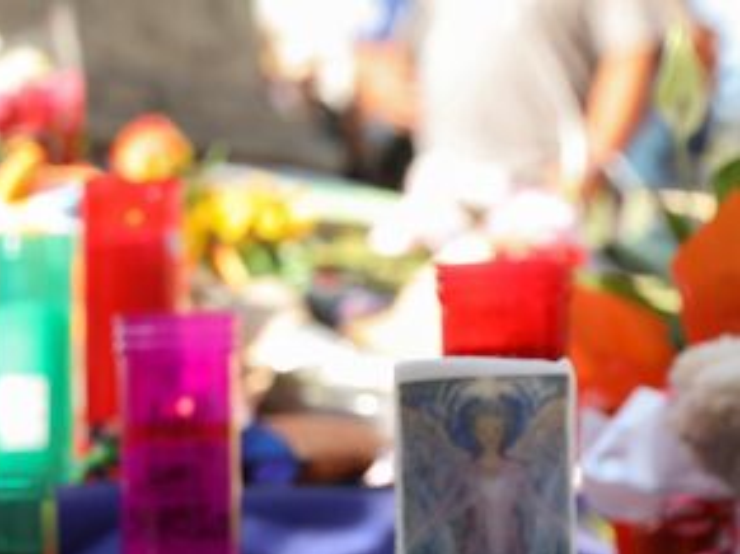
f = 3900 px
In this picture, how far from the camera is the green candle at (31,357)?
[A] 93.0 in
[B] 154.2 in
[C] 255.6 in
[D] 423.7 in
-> A
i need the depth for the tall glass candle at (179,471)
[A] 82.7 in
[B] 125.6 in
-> A
